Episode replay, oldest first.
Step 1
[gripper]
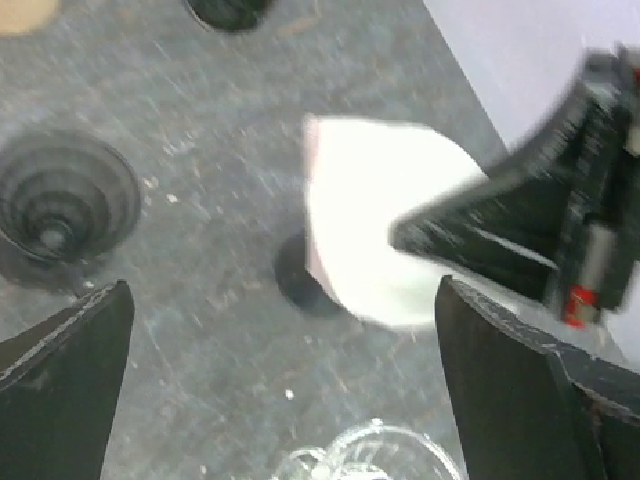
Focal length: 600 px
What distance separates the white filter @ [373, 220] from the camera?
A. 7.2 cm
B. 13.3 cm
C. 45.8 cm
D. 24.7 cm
D

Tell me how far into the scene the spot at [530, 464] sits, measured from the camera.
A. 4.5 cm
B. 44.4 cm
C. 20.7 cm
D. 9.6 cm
D

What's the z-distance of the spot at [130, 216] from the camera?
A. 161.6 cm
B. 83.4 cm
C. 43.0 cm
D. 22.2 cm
C

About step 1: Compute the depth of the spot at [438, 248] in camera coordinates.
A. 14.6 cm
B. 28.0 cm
B

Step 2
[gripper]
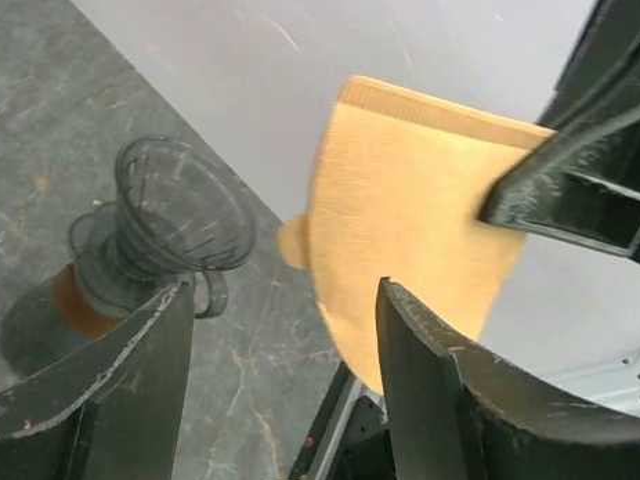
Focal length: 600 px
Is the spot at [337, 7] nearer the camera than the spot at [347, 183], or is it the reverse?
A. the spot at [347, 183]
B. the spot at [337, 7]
A

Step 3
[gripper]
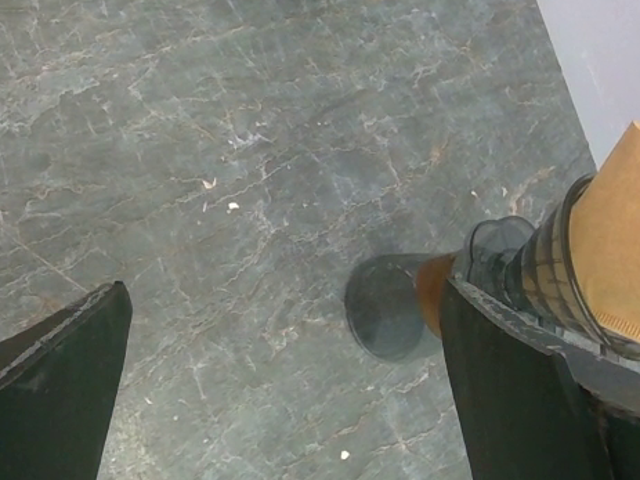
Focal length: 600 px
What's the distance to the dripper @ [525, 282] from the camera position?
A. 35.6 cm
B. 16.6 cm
A

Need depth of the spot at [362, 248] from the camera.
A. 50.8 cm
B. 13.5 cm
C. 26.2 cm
A

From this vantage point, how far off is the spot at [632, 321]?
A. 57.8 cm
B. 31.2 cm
B

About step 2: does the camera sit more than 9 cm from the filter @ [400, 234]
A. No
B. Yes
B

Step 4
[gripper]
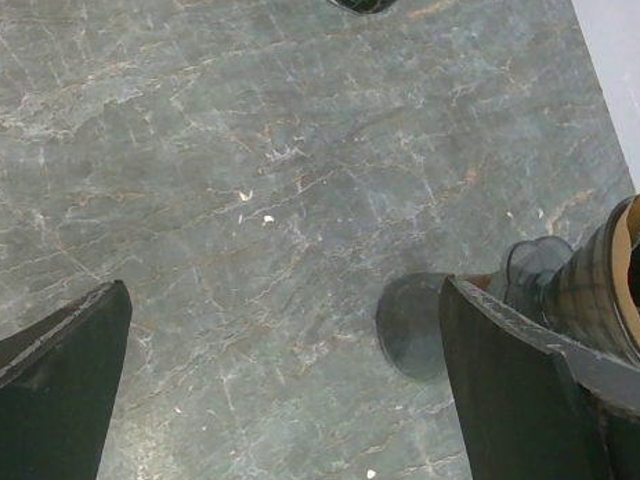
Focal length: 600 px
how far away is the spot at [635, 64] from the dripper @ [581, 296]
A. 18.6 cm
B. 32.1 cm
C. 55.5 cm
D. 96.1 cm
C

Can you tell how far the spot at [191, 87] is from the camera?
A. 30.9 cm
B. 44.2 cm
B

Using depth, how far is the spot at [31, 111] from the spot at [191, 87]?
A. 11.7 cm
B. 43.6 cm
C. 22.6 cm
A

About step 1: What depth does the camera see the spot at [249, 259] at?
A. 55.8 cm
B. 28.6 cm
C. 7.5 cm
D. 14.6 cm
A

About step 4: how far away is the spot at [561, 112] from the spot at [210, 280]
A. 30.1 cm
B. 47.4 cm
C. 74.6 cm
B

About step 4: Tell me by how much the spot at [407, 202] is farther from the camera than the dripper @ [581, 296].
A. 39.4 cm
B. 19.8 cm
B

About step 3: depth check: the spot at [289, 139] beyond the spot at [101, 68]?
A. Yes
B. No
A

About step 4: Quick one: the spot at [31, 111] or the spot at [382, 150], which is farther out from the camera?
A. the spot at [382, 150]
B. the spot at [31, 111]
A

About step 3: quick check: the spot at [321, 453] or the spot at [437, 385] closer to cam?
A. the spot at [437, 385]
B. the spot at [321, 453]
B

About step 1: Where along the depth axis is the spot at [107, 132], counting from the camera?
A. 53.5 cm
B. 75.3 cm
A

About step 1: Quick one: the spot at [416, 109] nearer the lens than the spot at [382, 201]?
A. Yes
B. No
B

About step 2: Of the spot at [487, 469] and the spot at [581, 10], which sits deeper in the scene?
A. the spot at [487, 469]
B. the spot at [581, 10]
B

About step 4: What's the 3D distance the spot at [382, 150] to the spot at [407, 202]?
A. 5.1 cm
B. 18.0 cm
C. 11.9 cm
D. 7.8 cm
A

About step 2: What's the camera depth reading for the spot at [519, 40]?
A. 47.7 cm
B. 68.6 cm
B

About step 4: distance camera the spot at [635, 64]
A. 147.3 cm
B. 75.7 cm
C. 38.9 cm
B

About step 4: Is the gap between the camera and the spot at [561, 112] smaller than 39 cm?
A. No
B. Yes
A

